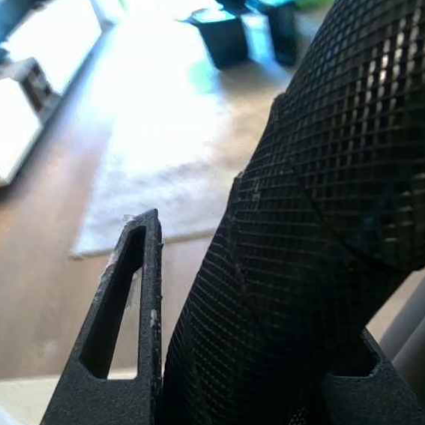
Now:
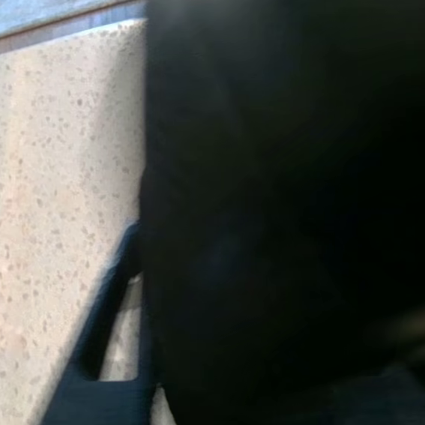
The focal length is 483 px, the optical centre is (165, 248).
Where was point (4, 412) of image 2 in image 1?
out of view
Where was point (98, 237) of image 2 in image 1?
out of view
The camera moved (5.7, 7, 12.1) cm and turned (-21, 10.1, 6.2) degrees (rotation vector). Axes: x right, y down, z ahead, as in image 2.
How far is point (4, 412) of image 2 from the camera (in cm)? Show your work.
In image 1: out of view, so can't triangulate
Depth ≈ 21.5 cm
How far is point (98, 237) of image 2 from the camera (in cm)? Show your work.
In image 1: out of view, so can't triangulate
Depth ≈ 23.9 cm
